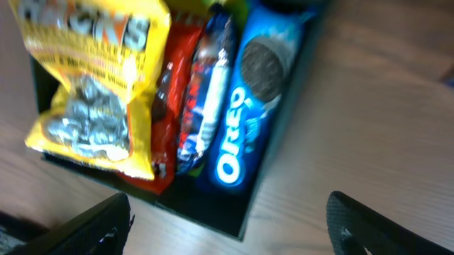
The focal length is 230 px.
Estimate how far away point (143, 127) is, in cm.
18.3
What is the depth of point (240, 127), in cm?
18.3
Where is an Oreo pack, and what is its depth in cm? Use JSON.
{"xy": [272, 40], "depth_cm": 15.5}
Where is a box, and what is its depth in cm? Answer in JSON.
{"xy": [220, 212], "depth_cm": 20.2}
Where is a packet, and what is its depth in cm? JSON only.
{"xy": [213, 57], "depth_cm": 17.4}
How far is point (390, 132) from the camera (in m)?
0.199
